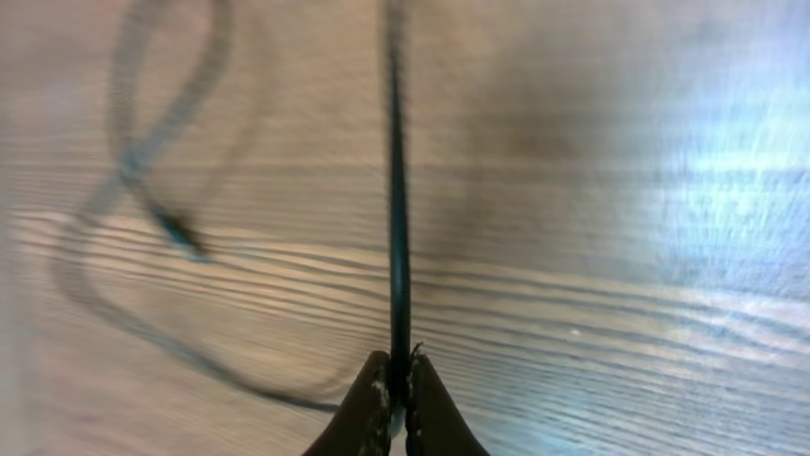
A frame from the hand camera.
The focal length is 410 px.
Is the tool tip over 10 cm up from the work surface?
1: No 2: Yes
1: No
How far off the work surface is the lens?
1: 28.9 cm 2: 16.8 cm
2: 16.8 cm
